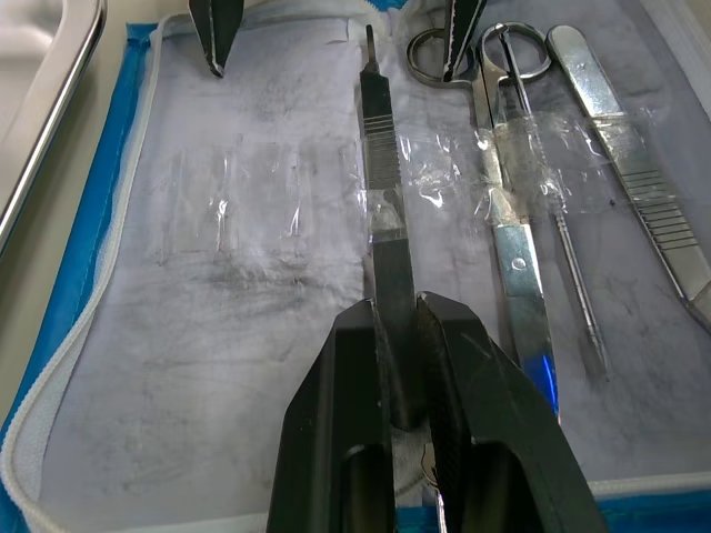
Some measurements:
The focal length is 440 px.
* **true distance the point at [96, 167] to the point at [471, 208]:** 4 inches.
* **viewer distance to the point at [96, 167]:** 5 inches.
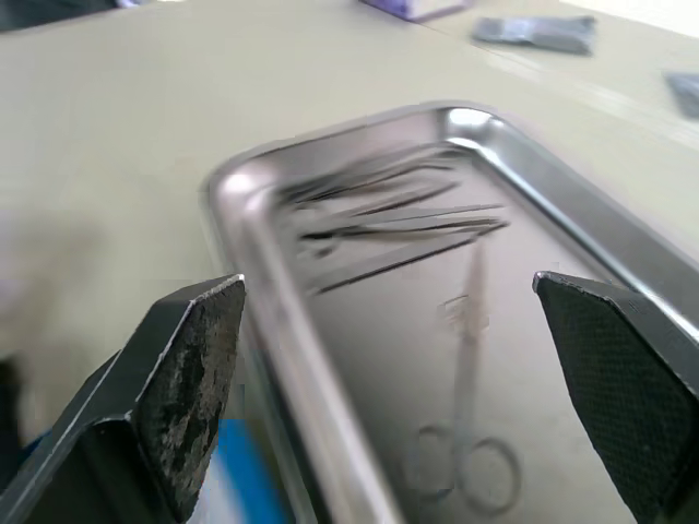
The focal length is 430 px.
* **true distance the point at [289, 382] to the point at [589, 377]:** 5 inches.
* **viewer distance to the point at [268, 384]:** 7 inches.
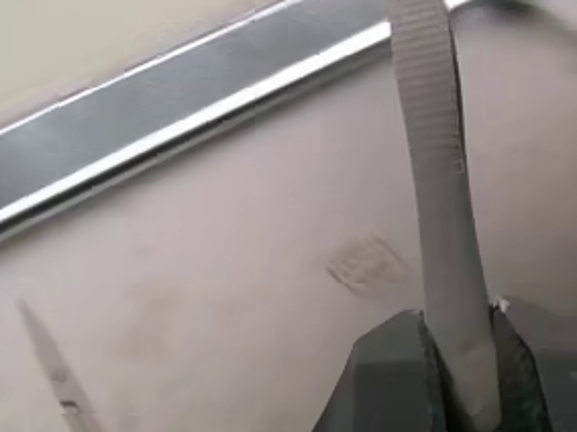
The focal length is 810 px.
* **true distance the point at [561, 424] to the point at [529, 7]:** 10 inches.
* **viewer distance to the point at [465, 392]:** 4 inches.
